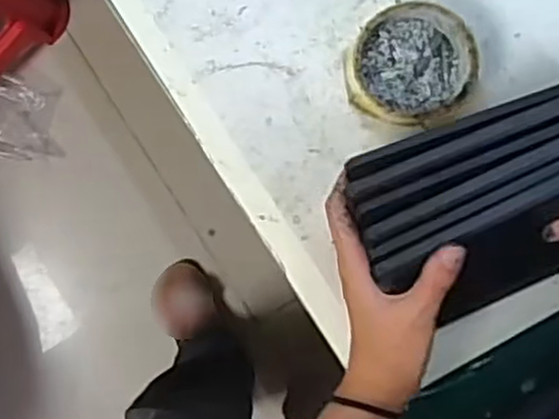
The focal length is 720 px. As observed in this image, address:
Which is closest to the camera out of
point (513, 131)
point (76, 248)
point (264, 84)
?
point (513, 131)

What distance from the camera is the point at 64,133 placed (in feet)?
4.256

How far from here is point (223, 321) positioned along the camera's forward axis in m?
1.317

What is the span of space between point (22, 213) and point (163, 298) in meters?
0.308

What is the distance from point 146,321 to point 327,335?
0.835 metres

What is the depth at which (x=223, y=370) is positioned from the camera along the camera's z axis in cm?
130.0

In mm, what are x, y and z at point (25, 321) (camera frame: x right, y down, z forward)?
(-486, 218, 1349)

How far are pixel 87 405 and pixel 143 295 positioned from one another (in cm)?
23.0

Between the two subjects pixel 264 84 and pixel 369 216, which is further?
pixel 264 84

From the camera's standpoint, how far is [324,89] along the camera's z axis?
57.3 cm

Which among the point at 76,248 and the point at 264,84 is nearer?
the point at 264,84

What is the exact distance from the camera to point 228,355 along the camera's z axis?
1308mm

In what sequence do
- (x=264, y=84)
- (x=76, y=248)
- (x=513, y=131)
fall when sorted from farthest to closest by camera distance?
(x=76, y=248), (x=264, y=84), (x=513, y=131)

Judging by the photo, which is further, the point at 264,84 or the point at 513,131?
the point at 264,84

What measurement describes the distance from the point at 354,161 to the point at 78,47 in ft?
3.065

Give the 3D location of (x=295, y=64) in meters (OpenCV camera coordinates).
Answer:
(0.012, -0.114, 0.571)

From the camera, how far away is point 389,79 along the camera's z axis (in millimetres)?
559

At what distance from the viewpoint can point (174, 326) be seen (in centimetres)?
130.6

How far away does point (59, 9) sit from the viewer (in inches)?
50.37

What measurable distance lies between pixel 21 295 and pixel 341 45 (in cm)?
98.5

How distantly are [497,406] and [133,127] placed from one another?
0.897 m

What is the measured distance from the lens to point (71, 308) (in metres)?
1.346

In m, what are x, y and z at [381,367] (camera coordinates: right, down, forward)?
(0.059, 0.096, 0.486)
